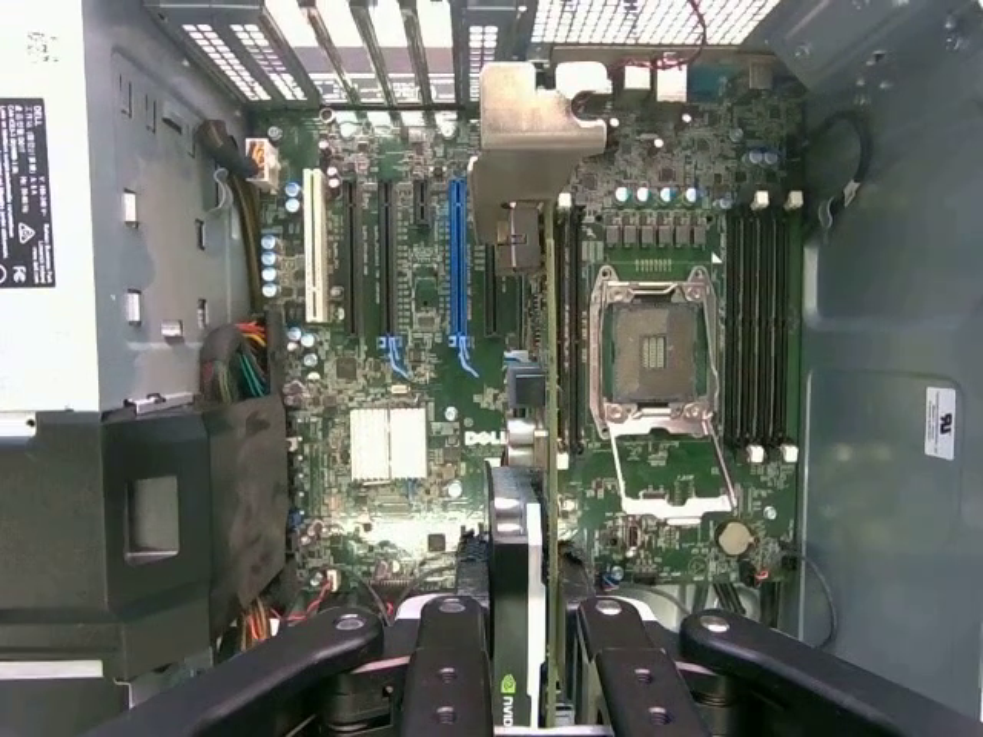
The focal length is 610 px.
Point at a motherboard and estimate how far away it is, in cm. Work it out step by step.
Position in the image: (678, 223)
Endpoints: (288, 337), (797, 323)
Apparent size = sqrt((797 - 288)^2 + (337 - 323)^2) = 509 px
Physical size ≈ 30.2 cm
Depth = focal length * physical size / apparent size = 610 * 30.2 / 509 = 36.2 cm
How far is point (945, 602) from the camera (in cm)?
24.7
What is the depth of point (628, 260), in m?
0.358
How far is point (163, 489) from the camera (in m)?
0.229
